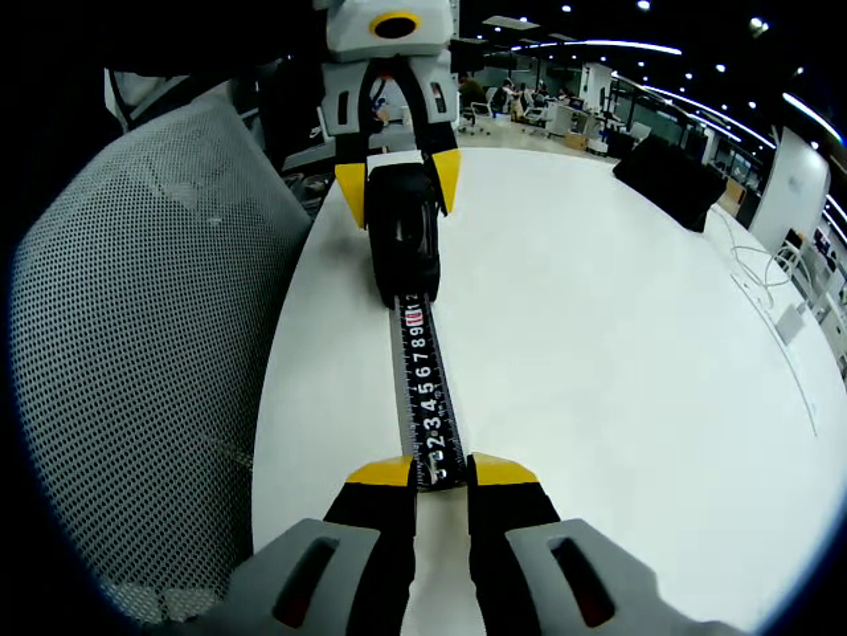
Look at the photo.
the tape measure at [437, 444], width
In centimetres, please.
2.3 centimetres wide.
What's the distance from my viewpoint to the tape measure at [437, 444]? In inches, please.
5.0 inches, roughly.
